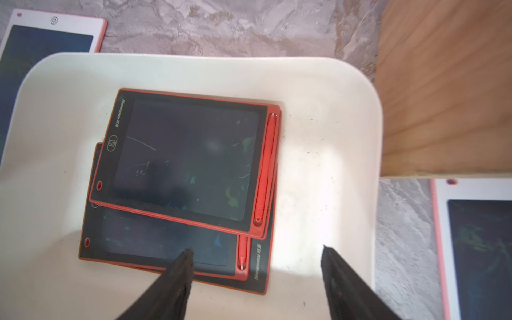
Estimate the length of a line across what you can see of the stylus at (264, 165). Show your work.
True span ~ 12.4 cm
Edge pixels: (257, 224), (272, 113)
Span in the image = sqrt((272 - 257)**2 + (224 - 113)**2) = 112 px
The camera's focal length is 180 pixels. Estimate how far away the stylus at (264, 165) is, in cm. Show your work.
Distance = focal length * true span / span in the image = 180 * 12.4 / 112 = 19.9 cm
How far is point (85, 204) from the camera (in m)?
0.250
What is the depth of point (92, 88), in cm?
24.8
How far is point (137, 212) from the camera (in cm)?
22.4
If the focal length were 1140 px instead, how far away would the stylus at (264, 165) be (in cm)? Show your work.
Distance = focal length * true span / span in the image = 1140 * 12.4 / 112 = 126.2 cm
